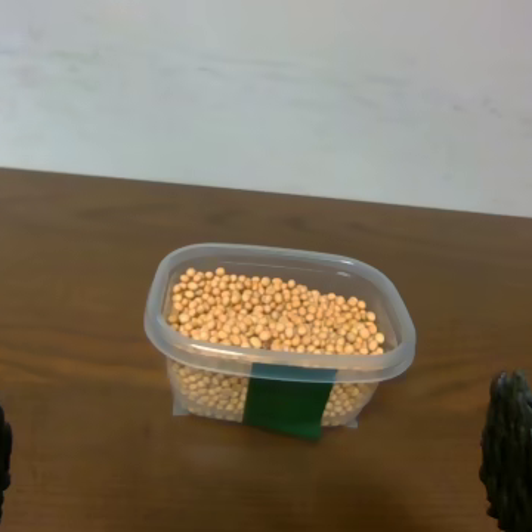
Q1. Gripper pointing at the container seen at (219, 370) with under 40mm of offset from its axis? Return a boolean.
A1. False

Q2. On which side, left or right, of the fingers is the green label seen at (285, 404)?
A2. Right.

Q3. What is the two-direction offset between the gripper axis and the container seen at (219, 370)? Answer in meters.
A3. 0.010m left and 0.087m down.

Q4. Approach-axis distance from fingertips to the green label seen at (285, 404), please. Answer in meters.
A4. 0.147m.

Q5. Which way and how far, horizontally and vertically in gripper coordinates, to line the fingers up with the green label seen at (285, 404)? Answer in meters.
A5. 0.028m right and 0.118m down.

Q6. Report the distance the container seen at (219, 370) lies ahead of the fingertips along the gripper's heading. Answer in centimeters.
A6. 13.7cm.

